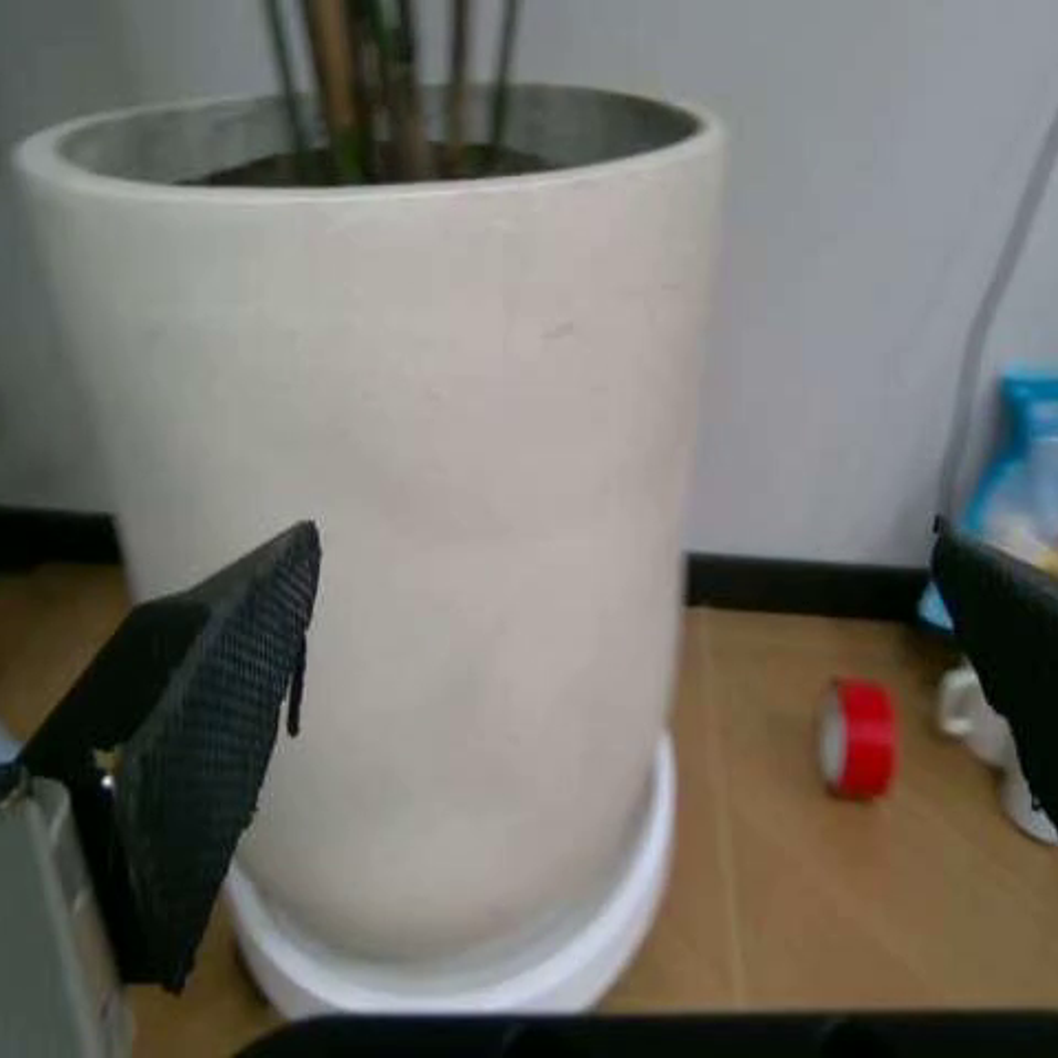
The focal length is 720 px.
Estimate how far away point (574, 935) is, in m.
0.510
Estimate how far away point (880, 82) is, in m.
0.723
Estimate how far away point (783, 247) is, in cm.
79.4
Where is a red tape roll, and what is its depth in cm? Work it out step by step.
Pixel: (858, 739)
Edges: (818, 739), (895, 739)
Size in the image = 895 - 818 = 77 px
True size ≈ 7.8 cm
Depth = focal length * true size / size in the image = 720 * 7.8 / 77 = 72.9 cm
